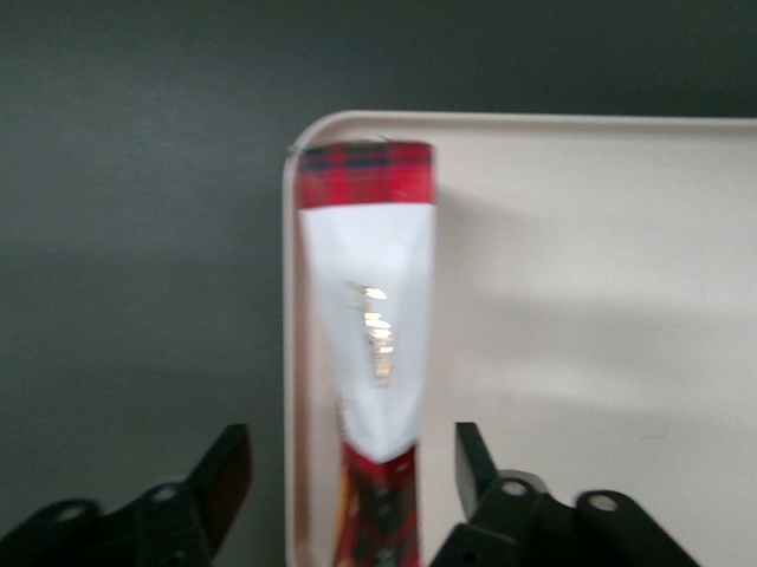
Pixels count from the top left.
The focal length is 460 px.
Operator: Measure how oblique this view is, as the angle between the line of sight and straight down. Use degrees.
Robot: 7
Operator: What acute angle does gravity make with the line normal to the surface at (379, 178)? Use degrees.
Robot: 11
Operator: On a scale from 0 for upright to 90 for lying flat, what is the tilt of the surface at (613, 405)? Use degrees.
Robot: 89
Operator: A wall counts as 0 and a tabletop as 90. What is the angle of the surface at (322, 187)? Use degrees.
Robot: 58
